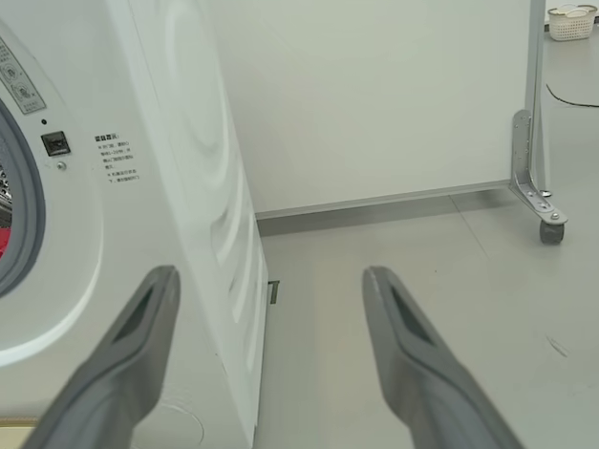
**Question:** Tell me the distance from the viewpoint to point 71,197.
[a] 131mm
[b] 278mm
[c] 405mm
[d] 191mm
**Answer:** [c]

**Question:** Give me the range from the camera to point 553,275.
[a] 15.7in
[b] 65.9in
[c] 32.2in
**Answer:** [c]

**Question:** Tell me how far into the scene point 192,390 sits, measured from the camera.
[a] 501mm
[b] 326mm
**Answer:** [a]

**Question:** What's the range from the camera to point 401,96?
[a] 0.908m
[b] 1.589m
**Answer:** [a]

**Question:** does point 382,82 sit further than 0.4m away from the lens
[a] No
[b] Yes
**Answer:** [b]

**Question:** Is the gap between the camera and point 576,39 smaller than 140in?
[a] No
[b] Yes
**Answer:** [b]

